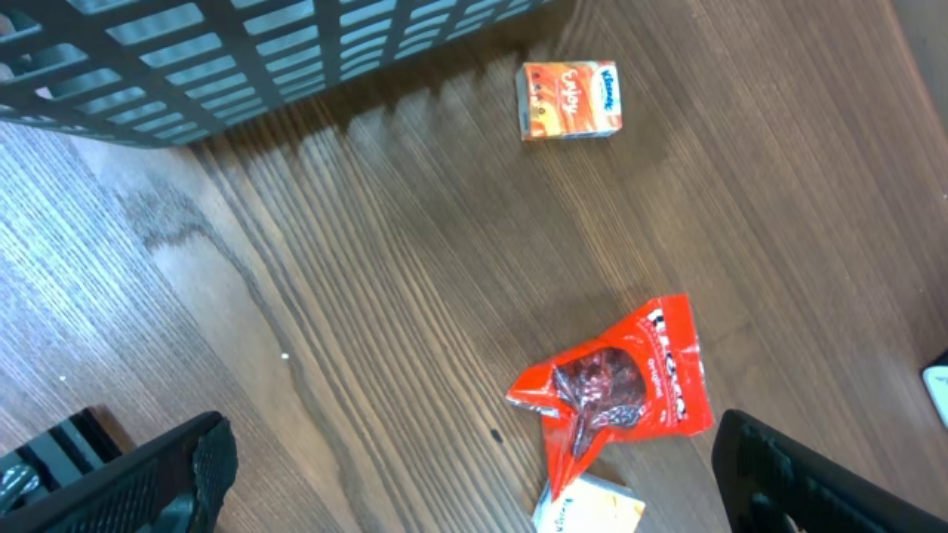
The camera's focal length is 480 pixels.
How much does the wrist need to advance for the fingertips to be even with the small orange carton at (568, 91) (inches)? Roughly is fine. Approximately 12 inches.
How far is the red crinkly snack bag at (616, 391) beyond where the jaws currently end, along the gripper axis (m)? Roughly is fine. 0.20 meters or so.
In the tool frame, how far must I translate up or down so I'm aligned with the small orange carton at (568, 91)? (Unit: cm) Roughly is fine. For the arm to point straight at the small orange carton at (568, 91), its up/down shift in the end effector's frame is 3 centimeters up.
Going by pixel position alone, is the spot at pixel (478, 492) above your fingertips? No.
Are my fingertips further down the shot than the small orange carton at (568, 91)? Yes.
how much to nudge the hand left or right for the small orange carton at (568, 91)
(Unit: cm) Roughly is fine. 7 centimeters to the right.
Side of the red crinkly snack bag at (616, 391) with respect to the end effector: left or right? The answer is right.
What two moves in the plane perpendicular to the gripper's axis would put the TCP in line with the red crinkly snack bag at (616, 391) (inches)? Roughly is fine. Move the gripper 4 inches to the right and 6 inches down.
